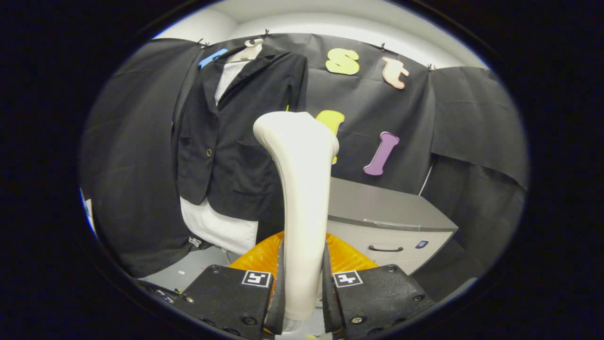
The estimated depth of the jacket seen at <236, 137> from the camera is 37.4 centimeters.
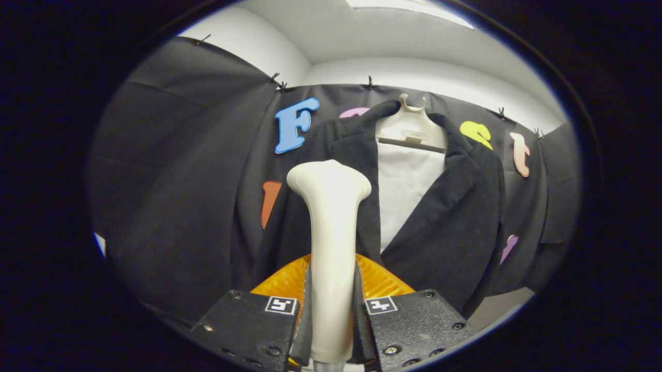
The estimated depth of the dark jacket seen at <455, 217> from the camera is 17.7 centimeters.
